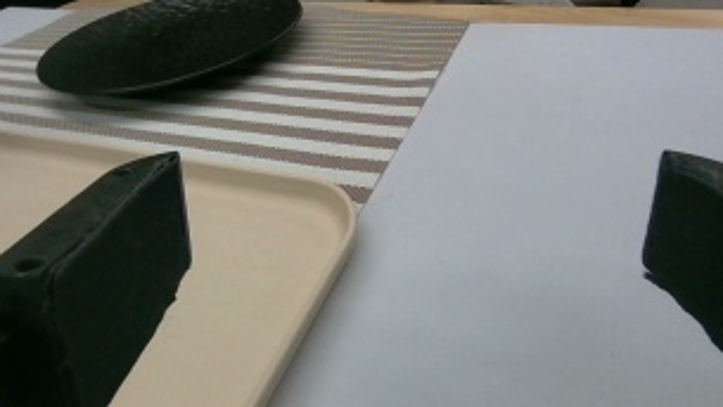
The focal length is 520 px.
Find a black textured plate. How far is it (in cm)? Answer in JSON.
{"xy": [169, 34], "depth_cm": 44.8}
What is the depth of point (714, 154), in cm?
24.3
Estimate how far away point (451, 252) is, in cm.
21.1
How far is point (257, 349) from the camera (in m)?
0.181
